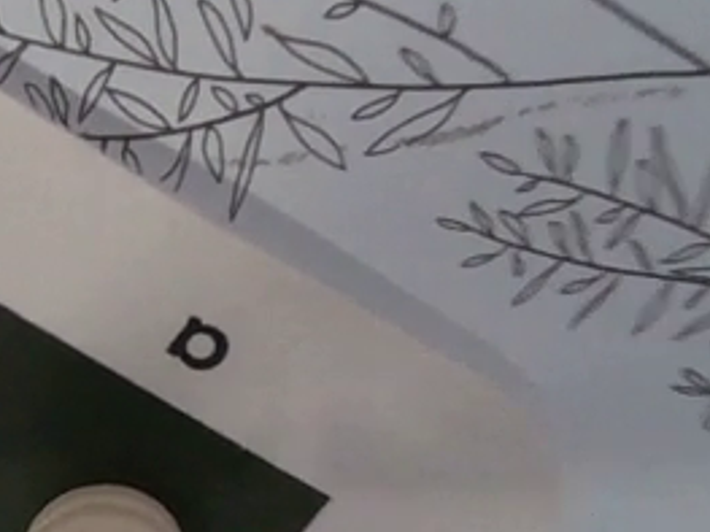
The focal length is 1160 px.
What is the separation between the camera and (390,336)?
11.0 centimetres

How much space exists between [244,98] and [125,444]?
0.114 ft

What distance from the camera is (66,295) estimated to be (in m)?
0.105

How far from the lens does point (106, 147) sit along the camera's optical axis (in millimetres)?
102

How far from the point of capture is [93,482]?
0.363 feet

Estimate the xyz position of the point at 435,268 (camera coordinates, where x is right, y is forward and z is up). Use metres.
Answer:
(0.007, 0.110, 0.000)

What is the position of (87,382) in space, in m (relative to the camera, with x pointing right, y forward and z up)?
(-0.025, 0.107, -0.011)

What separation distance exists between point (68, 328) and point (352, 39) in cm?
3.6

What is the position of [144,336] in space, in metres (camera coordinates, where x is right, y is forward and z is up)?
(-0.020, 0.107, -0.007)

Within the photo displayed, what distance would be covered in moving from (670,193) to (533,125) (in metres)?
0.014

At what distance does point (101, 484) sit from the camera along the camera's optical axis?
111 mm

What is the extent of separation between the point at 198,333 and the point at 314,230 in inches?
0.56

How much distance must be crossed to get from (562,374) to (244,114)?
3.9cm

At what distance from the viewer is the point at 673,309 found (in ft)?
0.377

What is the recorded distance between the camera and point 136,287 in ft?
0.346

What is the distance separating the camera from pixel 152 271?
105mm

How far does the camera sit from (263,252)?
0.106 m

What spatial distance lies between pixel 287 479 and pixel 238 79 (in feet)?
0.127
